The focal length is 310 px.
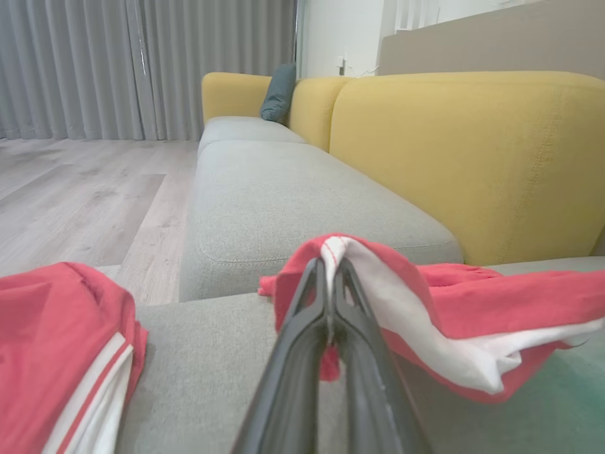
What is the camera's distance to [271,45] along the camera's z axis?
10.957ft

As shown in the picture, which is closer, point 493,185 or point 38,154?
point 493,185

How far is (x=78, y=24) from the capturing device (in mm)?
2877

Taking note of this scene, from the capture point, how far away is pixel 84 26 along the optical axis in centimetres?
289.6

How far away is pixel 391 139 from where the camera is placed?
3.257 feet

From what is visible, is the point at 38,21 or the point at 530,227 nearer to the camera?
the point at 530,227

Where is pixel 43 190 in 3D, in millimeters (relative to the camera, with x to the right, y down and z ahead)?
(-1422, -203, 1765)

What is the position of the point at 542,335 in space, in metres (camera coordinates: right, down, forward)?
(0.134, 0.060, 0.156)

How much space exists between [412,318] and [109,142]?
3.699 metres

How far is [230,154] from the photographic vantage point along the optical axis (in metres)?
1.135

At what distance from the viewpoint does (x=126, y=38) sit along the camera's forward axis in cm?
301.9

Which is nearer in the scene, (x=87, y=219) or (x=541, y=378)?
(x=541, y=378)

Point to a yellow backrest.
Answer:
(479, 157)

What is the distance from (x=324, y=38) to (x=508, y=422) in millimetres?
2846

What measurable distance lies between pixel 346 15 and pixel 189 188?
154.7 centimetres

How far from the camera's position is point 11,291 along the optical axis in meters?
0.239

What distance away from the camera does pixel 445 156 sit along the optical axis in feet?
2.431

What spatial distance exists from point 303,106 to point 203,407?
6.409 feet
